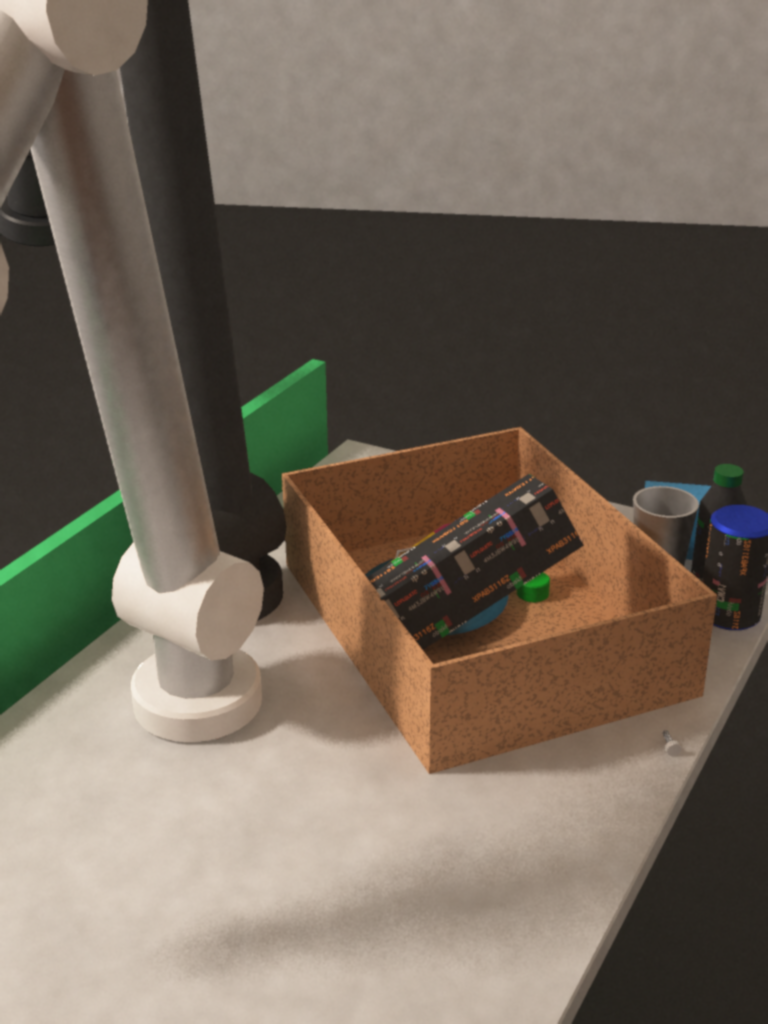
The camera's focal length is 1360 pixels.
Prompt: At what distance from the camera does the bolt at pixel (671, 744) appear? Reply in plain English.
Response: The depth of the bolt at pixel (671, 744) is 127cm.

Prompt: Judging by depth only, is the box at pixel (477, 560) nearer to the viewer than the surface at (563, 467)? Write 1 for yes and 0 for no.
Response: 1

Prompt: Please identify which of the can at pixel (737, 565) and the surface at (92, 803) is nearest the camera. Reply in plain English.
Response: In the depth comparison of the can at pixel (737, 565) and the surface at (92, 803), the closer one is the surface at (92, 803).

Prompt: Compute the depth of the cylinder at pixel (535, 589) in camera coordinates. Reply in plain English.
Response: The cylinder at pixel (535, 589) is at a depth of 149cm.

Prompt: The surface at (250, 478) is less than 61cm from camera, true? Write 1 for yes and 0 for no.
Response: 0

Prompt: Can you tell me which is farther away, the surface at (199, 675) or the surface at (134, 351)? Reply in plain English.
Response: Checking the surface at (199, 675) against the surface at (134, 351), the farther from the camera turns out to be the surface at (199, 675).

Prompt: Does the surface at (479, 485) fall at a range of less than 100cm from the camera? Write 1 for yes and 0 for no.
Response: 0

